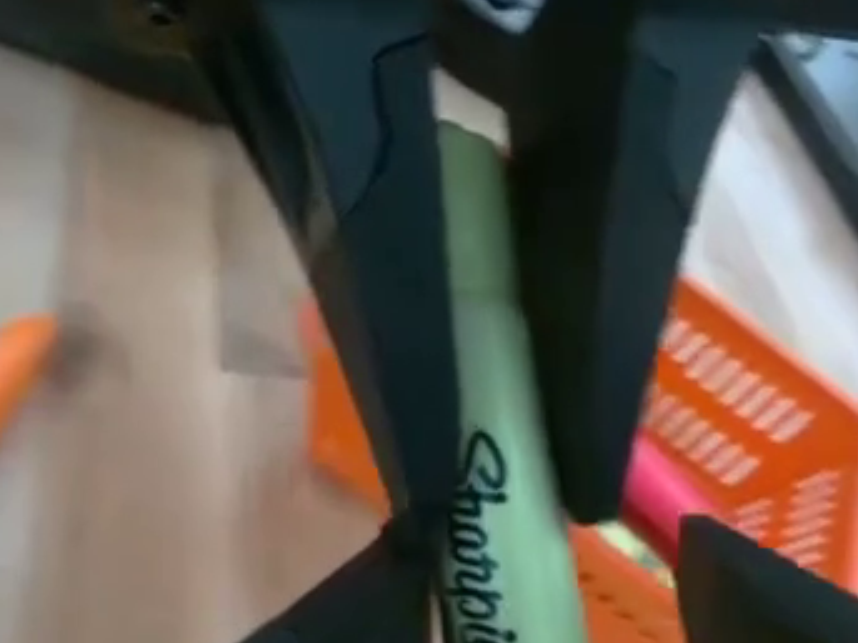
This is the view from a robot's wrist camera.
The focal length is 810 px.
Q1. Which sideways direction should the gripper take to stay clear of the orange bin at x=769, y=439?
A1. left

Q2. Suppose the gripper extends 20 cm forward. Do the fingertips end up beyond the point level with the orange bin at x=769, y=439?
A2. yep

